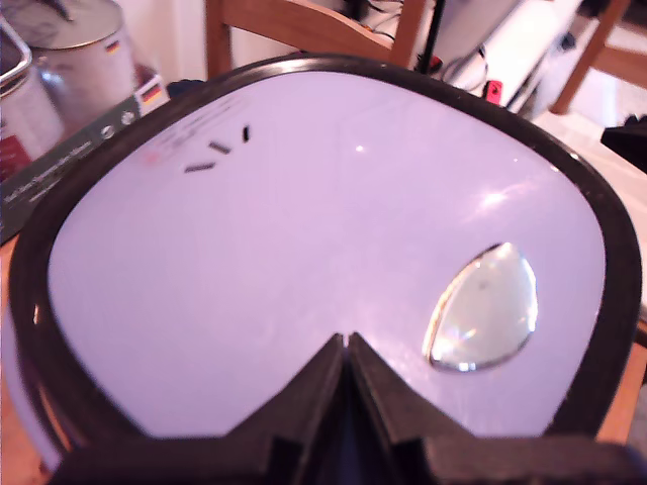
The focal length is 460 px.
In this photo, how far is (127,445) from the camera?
58 mm

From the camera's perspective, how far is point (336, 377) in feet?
0.343

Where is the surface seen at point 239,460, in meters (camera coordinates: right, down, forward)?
(-0.010, 0.026, 0.055)

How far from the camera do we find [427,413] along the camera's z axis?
8.6 centimetres

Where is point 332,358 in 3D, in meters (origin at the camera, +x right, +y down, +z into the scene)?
(0.001, 0.029, 0.113)

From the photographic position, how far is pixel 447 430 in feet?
0.260

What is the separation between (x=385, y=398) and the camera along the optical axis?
3.62 inches

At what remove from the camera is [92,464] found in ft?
0.181

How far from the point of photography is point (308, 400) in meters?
0.092

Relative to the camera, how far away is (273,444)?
0.191 ft
